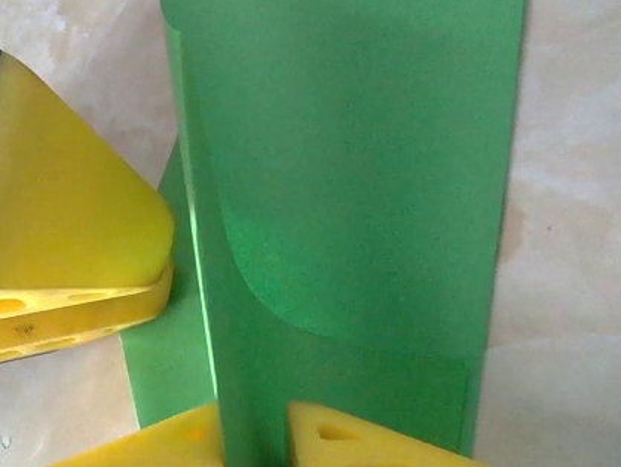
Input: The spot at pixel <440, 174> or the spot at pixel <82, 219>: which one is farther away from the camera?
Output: the spot at pixel <440, 174>
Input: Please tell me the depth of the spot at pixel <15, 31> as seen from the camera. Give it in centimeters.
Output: 29.4 centimetres
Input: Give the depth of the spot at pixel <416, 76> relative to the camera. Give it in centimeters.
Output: 12.6 centimetres
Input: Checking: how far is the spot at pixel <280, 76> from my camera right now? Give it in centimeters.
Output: 15.0 centimetres
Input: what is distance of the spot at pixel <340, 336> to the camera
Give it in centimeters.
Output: 11.2 centimetres
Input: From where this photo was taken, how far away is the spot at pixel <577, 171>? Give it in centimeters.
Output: 10.1 centimetres
